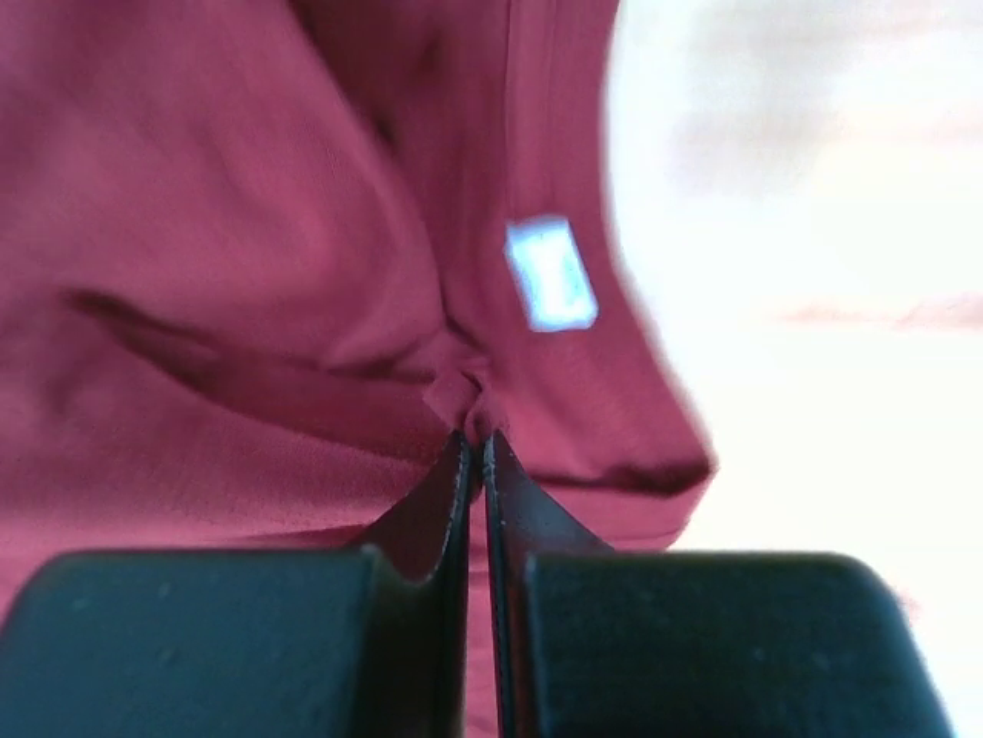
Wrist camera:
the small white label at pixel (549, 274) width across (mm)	18
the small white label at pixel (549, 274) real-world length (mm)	33
